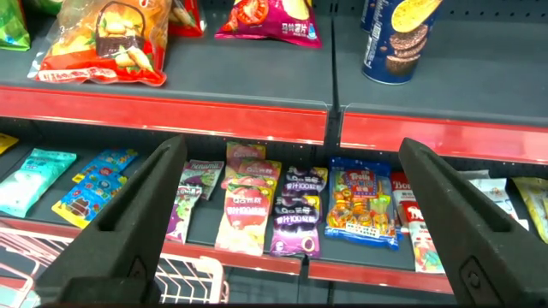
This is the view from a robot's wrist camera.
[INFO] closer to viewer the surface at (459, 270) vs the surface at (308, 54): surface at (459, 270)
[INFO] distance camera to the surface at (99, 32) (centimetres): 37
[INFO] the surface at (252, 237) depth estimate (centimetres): 65
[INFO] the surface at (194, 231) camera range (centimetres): 67
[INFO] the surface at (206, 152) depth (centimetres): 82
